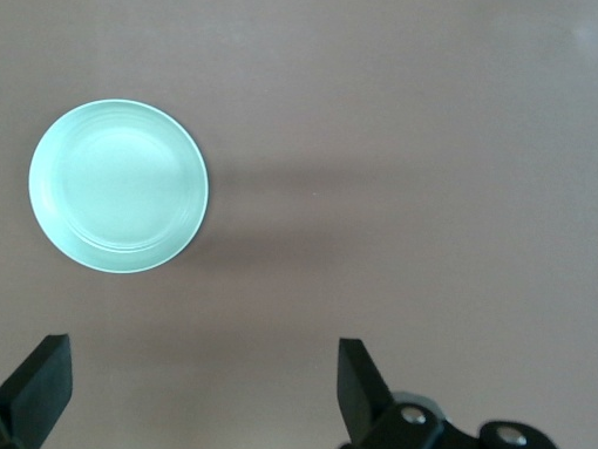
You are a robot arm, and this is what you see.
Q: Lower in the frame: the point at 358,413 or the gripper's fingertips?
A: In the frame, the point at 358,413 appears lower than the gripper's fingertips.
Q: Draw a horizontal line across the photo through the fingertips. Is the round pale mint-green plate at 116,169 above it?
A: Yes.
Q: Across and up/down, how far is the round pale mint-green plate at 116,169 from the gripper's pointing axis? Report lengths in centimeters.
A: Shift 12.6 centimeters to the left and 3.3 centimeters up.
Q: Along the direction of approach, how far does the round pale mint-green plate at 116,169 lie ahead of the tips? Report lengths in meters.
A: 0.367 meters in the pointing direction.
